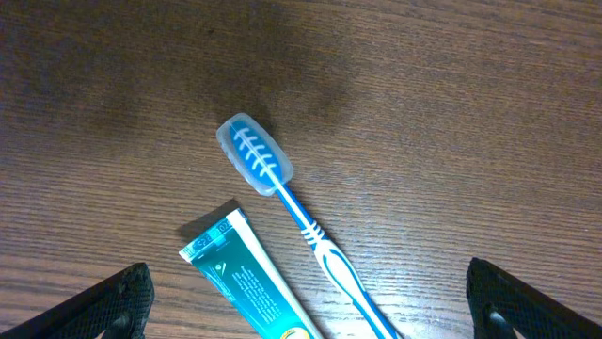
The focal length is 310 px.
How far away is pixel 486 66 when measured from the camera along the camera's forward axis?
0.15m

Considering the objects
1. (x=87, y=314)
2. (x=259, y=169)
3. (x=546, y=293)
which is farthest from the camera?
(x=546, y=293)

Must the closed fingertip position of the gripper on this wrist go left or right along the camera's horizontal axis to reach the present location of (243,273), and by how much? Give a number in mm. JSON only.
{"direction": "left", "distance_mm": 26}

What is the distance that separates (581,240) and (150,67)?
0.25 m

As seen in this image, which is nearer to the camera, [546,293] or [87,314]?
[87,314]

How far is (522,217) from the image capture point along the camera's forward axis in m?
0.17

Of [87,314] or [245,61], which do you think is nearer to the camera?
[87,314]

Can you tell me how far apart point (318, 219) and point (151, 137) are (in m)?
0.09

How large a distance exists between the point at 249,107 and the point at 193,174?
0.04 metres

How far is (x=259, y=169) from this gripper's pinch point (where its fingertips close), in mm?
51

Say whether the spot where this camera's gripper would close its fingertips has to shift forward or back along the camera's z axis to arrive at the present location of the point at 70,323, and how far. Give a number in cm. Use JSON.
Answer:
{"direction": "back", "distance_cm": 3.4}

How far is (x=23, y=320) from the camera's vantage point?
14.9cm

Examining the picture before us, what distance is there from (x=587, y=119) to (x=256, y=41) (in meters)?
0.18

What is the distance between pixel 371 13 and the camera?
0.479 feet

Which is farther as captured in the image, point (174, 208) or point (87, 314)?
point (174, 208)

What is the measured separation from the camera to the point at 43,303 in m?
0.15

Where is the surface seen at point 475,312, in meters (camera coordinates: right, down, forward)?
(0.048, 0.039, 0.083)

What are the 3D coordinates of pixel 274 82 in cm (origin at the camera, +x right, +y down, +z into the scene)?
(-1.2, -4.1, 14.6)

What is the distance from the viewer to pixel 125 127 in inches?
5.58

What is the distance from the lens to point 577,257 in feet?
0.57

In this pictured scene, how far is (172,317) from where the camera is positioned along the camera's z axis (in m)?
0.16

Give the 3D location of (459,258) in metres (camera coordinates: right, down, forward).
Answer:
(0.089, 0.050, 0.167)

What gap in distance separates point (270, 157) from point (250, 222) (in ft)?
0.14

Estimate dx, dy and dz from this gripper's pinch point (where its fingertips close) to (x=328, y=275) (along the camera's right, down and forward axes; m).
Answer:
(0.015, 0.017, 0.054)

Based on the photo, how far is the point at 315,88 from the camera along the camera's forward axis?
14.8 cm

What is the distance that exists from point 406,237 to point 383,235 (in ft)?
0.04

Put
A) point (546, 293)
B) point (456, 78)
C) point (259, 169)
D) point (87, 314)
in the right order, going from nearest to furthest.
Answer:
1. point (87, 314)
2. point (259, 169)
3. point (456, 78)
4. point (546, 293)
